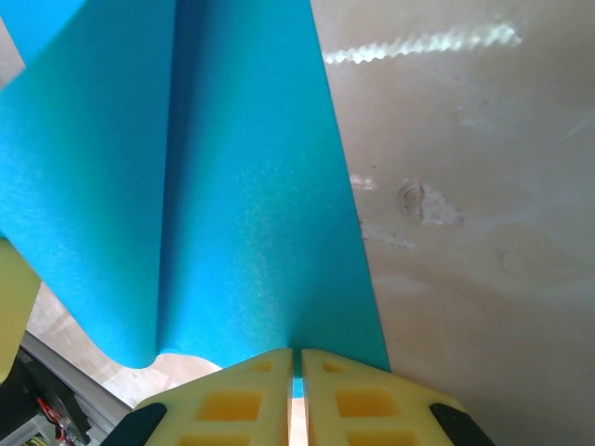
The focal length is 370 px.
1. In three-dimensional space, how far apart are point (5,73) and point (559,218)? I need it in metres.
Roughly 0.163m in a straight line.
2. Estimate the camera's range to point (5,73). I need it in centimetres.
Maybe 12.4cm.
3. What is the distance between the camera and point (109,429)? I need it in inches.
Its depth is about 11.3in.
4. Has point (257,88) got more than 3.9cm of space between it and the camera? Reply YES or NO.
YES.
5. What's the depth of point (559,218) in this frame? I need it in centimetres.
That's 4.7cm.
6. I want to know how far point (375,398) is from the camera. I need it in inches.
Roughly 2.8in.
